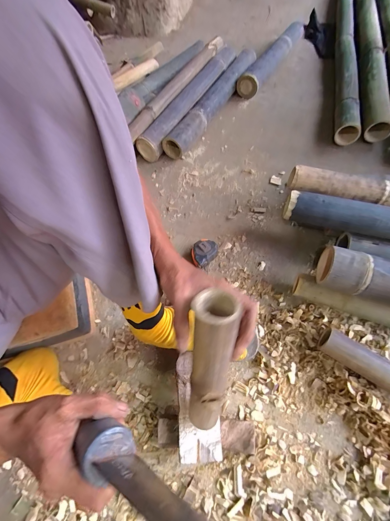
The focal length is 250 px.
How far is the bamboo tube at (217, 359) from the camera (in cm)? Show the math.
Endpoints: (214, 288), (211, 428)
Actual size ≈ 17.5 cm
Apparent size = √((214 − 211)² + (428 − 288)²) = 140 px
Depth = focal length × actual size / apparent size = 250 × 17.5 / 140 = 31.2 cm
